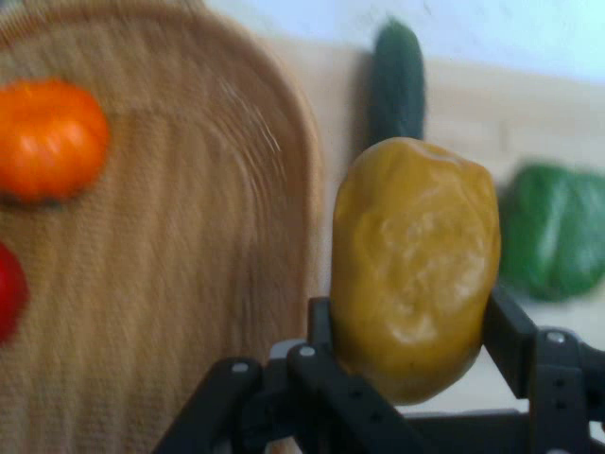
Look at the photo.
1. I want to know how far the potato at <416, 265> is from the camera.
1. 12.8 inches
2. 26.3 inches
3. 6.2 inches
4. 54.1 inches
3
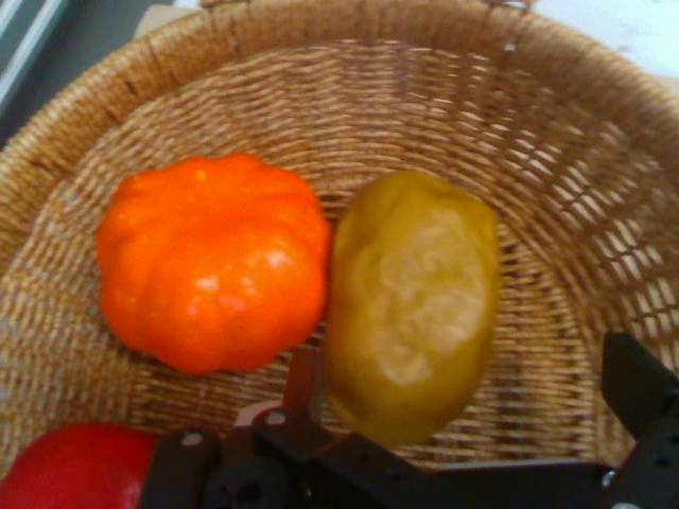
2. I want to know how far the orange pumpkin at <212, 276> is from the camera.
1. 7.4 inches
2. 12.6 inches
1
